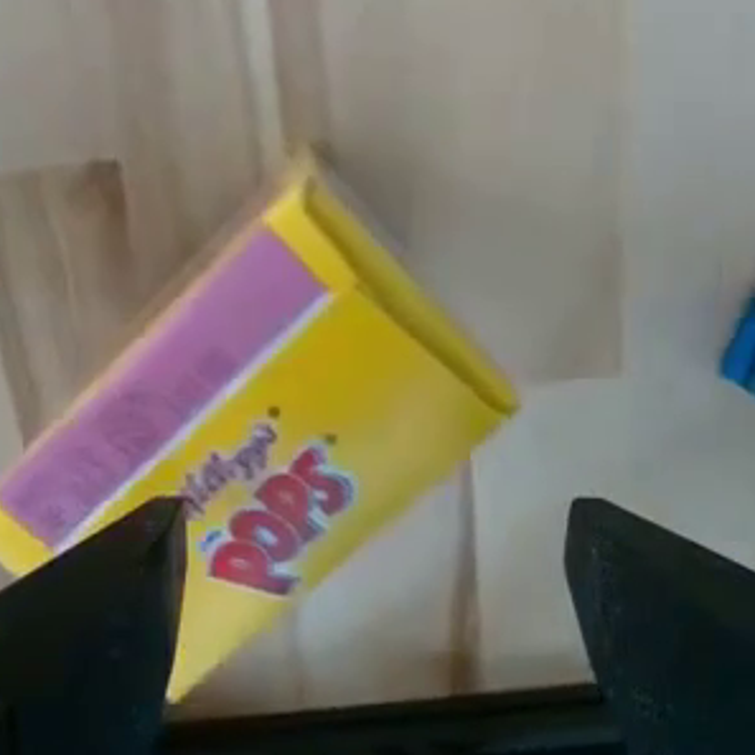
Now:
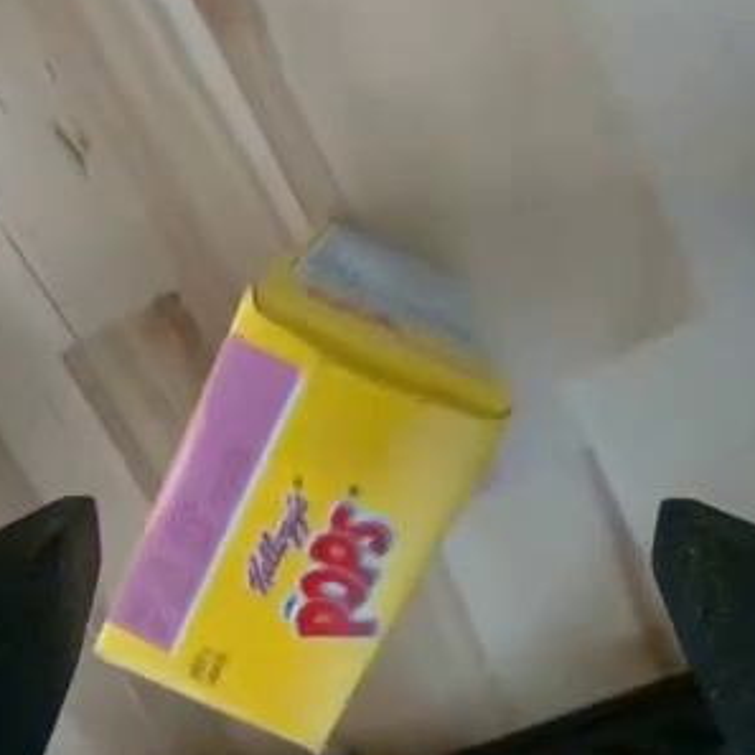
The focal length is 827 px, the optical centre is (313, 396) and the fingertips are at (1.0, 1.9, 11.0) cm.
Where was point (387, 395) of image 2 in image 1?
[410, 349]
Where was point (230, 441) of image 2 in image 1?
[214, 343]
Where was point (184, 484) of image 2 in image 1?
[139, 373]
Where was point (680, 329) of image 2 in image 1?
[588, 379]
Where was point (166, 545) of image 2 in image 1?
[93, 433]
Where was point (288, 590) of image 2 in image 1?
[214, 522]
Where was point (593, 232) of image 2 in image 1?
[551, 260]
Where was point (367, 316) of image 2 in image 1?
[395, 258]
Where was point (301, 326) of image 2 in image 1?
[345, 244]
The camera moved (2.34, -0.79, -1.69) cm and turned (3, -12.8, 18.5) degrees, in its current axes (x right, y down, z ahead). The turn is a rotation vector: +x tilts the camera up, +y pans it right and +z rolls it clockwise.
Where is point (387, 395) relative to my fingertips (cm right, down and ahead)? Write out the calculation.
Match in image 1: (410, 349)
Lens distortion: small
Corrected for the turn = (410, 349) rotated by (-3, 12.8, -18.5) degrees = (587, 330)
Shift in x = 587 - 387 = 200 px
Pixels from centre = 587 - 313 = 274 px
Depth = (focal length · move right - pixels from centre · move ahead) / shift = (827 · 2.34 - 274 · (-1.69)) / 200 = (1935.18 - (-463.06)) / 200 = 2398.24 / 200 = 12.0 cm
Right of the camera = (x - centre x) · depth / focal length = (387 - 313) · 12.0 / 827 = 1.1 cm
Down from the camera = (y - centre y) · depth / focal length = (395 - 396) · 12.0 / 827 = 0.0 cm
Offset = (right, down, depth) - fingertips = (1.1, 0.0, 12.0) - (1.0, 1.9, 11.0) = (0.1, -1.9, 1.0) cm
Is that point where the fingertips would close? no
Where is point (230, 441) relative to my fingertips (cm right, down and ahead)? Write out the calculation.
Match in image 1: (214, 343)
Lens distortion: small
Corrected for the turn = (214, 343) rotated by (-3, 12.8, -18.5) degrees = (392, 390)
Shift in x = 392 - 230 = 162 px
Pixels from centre = 392 - 313 = 79 px
Depth = (focal length · move right - pixels from centre · move ahead) / shift = (827 · 2.34 - 79 · (-1.69)) / 162 = (1935.18 - (-133.51)) / 162 = 2068.69 / 162 = 12.8 cm
Right of the camera = (x - centre x) · depth / focal length = (230 - 313) · 12.8 / 827 = -1.3 cm
Down from the camera = (y - centre y) · depth / focal length = (441 - 396) · 12.8 / 827 = 0.7 cm
Offset = (right, down, depth) - fingertips = (-1.3, 0.7, 12.8) - (1.0, 1.9, 11.0) = (-2.3, -1.2, 1.8) cm
Is that point where the fingertips would close? no
